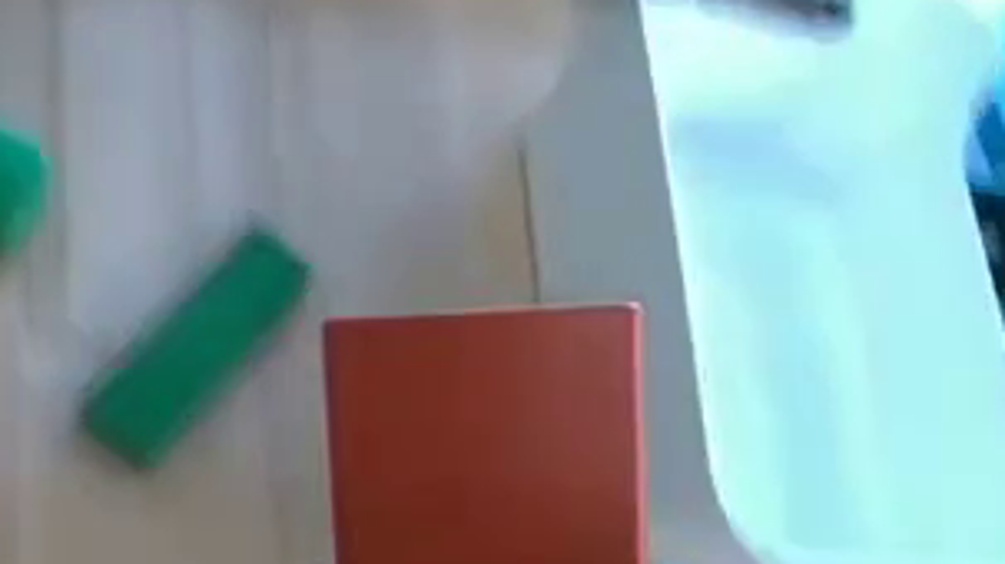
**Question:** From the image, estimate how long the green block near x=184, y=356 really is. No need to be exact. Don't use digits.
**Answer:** eight centimetres

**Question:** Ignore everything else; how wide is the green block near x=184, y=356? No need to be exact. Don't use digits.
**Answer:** two centimetres

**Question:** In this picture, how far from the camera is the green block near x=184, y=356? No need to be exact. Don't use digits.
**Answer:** twenty-nine centimetres

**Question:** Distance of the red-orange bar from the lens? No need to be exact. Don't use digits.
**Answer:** ten centimetres

